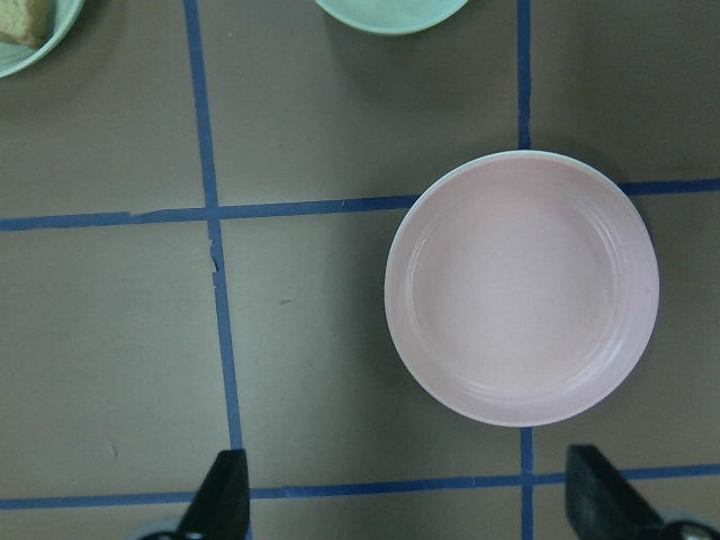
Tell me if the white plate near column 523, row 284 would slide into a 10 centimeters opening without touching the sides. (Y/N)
N

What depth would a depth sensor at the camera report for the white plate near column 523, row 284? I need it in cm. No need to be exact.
41 centimeters

